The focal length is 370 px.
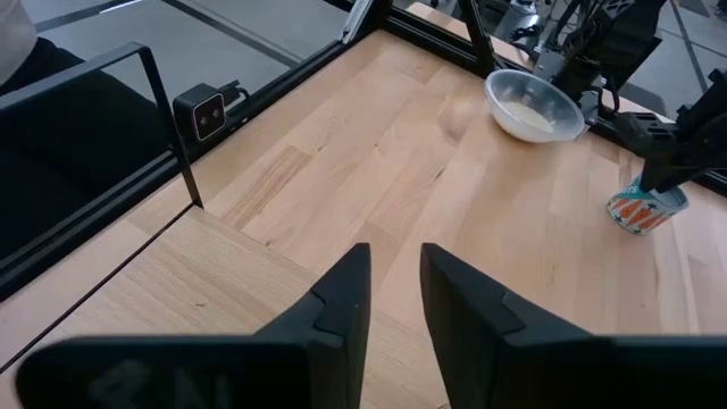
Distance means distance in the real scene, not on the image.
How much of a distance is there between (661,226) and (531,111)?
0.247 m

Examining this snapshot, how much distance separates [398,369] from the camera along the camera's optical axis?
0.857 feet

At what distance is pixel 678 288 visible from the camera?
17.23 inches

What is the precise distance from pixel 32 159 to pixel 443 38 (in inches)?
26.77

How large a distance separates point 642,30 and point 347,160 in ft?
1.483

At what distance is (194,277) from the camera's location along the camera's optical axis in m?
0.269

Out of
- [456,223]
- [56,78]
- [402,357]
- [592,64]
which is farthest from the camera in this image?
[592,64]

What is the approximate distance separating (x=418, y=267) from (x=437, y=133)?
0.227m

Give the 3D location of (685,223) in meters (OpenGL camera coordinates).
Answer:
(0.464, -0.030, -0.520)

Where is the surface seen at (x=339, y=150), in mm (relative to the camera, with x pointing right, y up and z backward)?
(-27, 64, -456)

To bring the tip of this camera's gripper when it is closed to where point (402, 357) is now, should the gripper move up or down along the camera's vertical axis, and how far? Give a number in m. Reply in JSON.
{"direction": "down", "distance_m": 0.094}

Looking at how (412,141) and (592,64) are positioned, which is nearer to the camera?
(412,141)

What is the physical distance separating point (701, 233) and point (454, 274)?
0.627 m

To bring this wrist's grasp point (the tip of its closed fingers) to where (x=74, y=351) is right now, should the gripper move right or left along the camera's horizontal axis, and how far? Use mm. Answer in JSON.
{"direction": "left", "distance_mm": 37}

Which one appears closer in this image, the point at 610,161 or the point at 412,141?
the point at 412,141

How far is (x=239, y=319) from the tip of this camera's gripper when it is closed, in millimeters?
188

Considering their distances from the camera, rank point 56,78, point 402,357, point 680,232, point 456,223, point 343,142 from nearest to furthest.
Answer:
point 56,78 → point 402,357 → point 456,223 → point 343,142 → point 680,232

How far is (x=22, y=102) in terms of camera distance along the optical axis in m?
0.169

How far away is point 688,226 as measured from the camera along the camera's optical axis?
0.517m

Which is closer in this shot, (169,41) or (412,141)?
(412,141)

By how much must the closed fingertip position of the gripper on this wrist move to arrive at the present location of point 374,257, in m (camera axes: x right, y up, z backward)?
(0.003, -0.036, -0.260)

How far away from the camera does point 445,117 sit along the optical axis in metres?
0.551

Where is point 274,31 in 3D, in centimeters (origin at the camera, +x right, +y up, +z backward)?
(-50.0, 98.9, -211.6)

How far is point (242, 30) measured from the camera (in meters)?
2.043

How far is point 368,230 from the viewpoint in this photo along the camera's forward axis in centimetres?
38.9

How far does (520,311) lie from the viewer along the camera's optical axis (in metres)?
0.067
